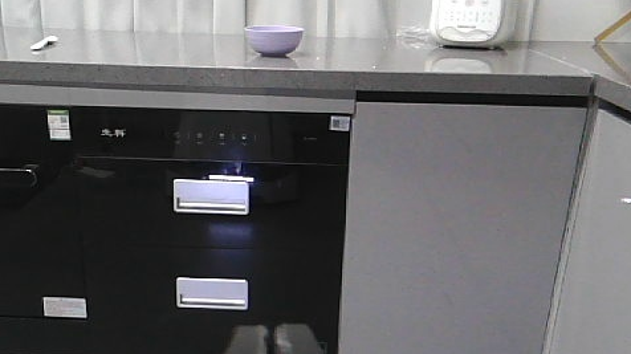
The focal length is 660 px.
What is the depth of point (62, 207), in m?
1.440
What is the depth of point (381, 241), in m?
1.426
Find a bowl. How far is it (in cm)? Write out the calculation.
Position in the image: (267, 39)
Opposite edges: (248, 40), (300, 40)
Size in the image = 300 - 248 = 52 px
True size ~ 11.2 cm
Depth = focal length * true size / size in the image = 660 * 11.2 / 52 = 142.2 cm
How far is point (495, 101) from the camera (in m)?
1.298
